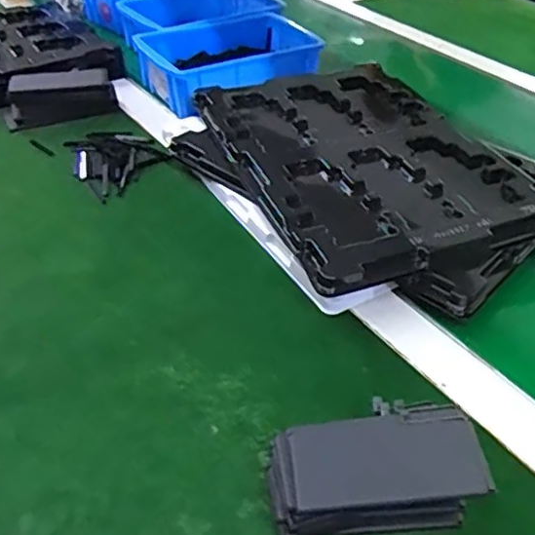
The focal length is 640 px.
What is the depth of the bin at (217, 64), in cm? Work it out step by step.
Edges: (140, 80), (323, 44)
Real size ≈ 22.7 cm
Size in pixels = √((323 - 140)² + (80 - 44)²) = 187 px
Distance = focal length · real size / size in pixels = 640 · 22.7 / 187 = 77.7 cm
